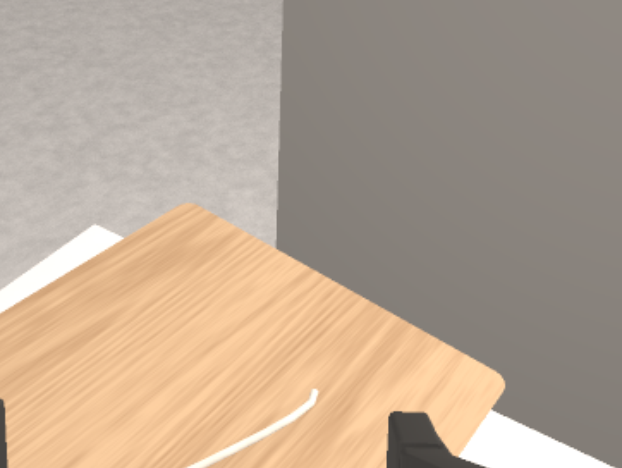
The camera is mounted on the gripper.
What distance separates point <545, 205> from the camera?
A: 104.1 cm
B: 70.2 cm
B
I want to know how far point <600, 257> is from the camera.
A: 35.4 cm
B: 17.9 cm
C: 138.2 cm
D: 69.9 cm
D
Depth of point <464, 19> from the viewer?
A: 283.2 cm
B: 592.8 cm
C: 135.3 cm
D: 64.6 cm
D
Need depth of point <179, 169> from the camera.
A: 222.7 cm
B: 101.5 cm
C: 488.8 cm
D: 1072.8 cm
A
